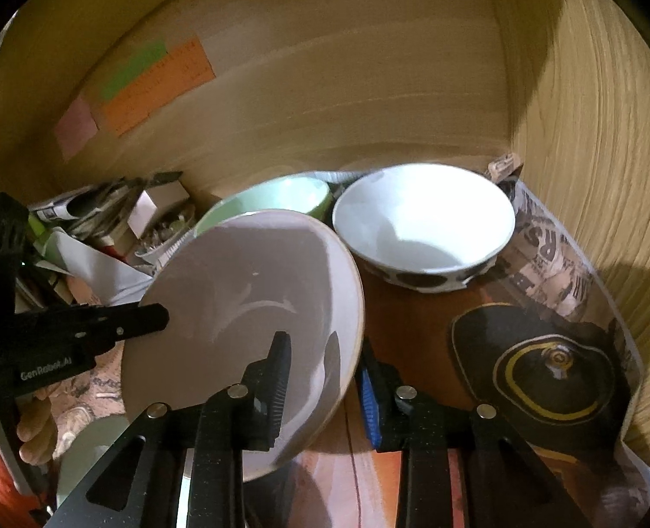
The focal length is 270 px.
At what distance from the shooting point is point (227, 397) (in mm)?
71

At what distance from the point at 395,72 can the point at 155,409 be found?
30.6 cm

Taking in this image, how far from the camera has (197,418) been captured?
0.216 ft

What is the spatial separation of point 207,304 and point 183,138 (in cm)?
24.4

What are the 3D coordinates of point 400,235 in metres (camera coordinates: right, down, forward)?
(0.066, -0.025, 0.230)

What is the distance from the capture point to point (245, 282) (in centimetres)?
17.9

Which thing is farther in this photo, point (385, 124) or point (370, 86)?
point (385, 124)

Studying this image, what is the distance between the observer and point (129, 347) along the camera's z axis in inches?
5.03

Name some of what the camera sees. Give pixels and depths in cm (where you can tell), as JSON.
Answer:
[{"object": "green bowl", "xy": [278, 197], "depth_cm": 30.9}, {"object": "wooden side wall", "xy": [594, 171]}, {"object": "white bowl", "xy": [425, 223], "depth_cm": 22.9}]

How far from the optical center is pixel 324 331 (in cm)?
14.1

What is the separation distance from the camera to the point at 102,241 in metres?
0.282

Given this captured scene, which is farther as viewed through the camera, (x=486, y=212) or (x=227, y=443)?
(x=486, y=212)

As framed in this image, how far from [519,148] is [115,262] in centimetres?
52.7

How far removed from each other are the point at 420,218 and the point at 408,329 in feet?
0.366

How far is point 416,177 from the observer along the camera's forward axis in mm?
230

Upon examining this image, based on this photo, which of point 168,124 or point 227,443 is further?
point 168,124

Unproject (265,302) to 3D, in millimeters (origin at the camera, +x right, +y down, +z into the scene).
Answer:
(-40, 26, 177)

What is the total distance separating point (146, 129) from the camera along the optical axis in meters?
0.275
